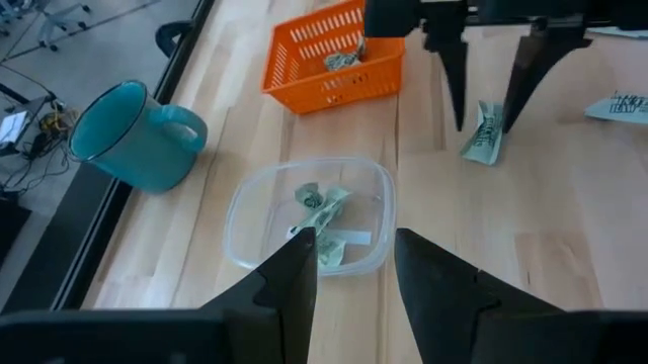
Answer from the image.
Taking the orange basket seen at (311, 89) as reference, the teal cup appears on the left side in the photo.
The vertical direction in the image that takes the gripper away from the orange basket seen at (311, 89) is down.
